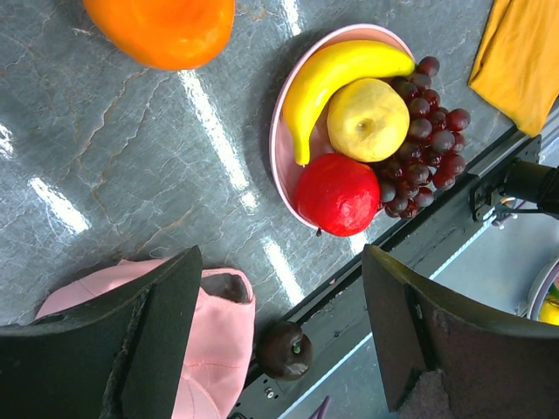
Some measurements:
1. I'd like to know the width of the round yellow fruit @ (368,113). [cm] Roughly is fine. Return JSON.
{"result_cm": 7}
2. What depth does the camera see the banana at? [cm] Roughly is fine. Return JSON.
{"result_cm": 28}
